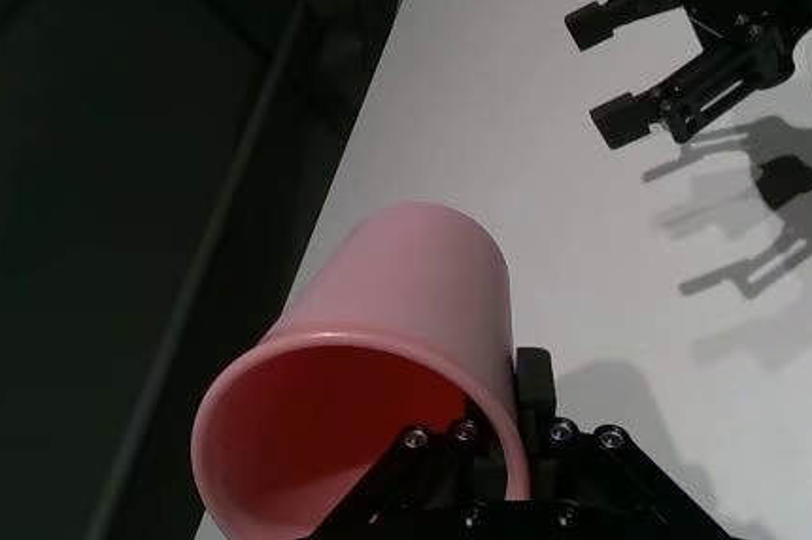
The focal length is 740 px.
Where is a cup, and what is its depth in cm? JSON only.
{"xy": [395, 337], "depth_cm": 13.8}
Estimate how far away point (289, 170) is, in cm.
141.0
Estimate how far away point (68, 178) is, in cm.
99.3
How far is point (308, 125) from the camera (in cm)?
149.5
